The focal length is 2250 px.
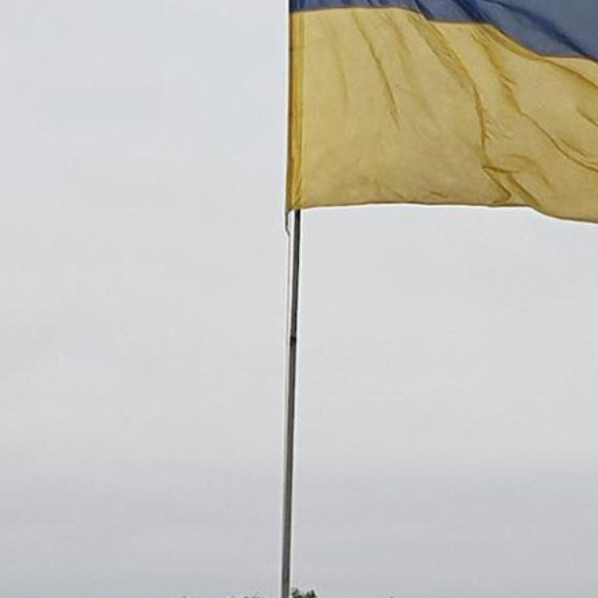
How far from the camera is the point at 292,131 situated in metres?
13.5

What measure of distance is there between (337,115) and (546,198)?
1.49 m

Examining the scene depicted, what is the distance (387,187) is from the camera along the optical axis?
44.7 ft

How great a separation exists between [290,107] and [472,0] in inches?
57.8

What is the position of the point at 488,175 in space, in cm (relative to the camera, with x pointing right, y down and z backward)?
(117, -76, -1401)

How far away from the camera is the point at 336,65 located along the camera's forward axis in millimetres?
13683

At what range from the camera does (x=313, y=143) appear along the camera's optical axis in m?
13.5

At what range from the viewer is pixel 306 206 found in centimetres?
1345

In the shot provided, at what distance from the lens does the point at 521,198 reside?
14105 mm

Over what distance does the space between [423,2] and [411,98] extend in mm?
655

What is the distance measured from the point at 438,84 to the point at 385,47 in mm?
395

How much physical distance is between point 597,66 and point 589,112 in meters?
0.32

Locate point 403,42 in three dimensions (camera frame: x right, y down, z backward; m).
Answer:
(0.64, -1.57, -13.91)

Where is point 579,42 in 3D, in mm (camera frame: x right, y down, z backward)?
(1786, -1630, -14428)

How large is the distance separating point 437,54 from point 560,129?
0.93m

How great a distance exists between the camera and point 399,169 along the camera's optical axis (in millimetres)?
13690

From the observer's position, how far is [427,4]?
553 inches

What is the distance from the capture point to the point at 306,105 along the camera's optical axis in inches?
535
